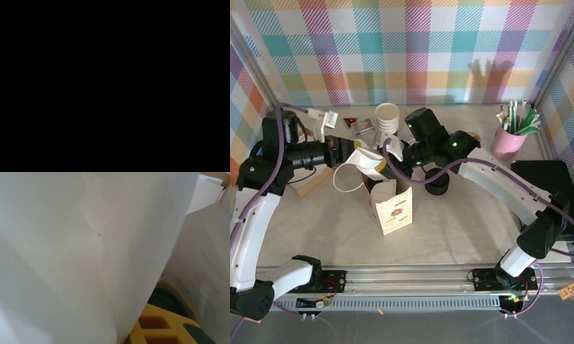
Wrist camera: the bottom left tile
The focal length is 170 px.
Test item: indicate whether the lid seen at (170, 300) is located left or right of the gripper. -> Right
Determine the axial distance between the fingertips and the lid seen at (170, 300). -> 10.2 cm
